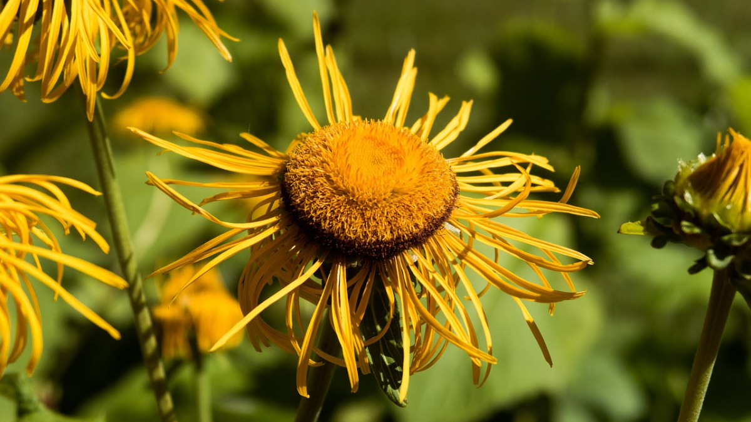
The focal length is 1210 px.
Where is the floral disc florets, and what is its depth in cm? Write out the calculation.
Location: (368, 188)
Endpoints: (283, 180), (455, 196)
Span in the image = √((455 − 283)² + (196 − 180)²) = 173 px
Actual span ≈ 3.2 cm
Depth = focal length × actual span / span in the image = 1210 × 3.2 / 173 = 22.4 cm
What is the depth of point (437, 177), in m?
0.226
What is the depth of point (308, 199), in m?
0.223
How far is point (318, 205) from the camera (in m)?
0.221
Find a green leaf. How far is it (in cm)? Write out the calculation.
Location: (387, 343)
Endpoints: (375, 280), (397, 405)
Span in the image = √((397 − 375)² + (405 − 280)²) = 127 px
Actual span ≈ 2.3 cm
Depth = focal length × actual span / span in the image = 1210 × 2.3 / 127 = 21.9 cm
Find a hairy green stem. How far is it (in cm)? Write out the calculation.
Location: (128, 263)
Endpoints: (76, 89), (166, 421)
Span in the image = √((166 − 76)² + (421 − 89)²) = 344 px
Actual span ≈ 6.5 cm
Depth = focal length × actual span / span in the image = 1210 × 6.5 / 344 = 22.9 cm
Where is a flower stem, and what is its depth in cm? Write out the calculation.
Location: (201, 382)
Endpoints: (195, 335), (206, 421)
Span in the image = √((206 − 195)² + (421 − 335)²) = 87 px
Actual span ≈ 2.1 cm
Depth = focal length × actual span / span in the image = 1210 × 2.1 / 87 = 29.2 cm
